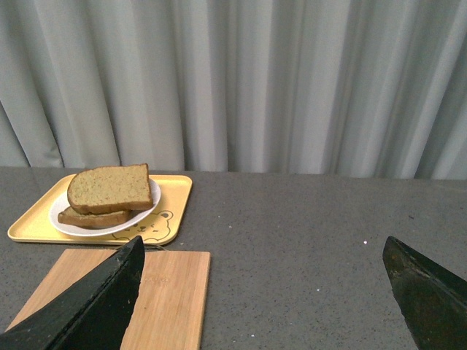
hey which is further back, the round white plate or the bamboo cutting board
the round white plate

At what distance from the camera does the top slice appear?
51.9 cm

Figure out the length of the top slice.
14.4 cm

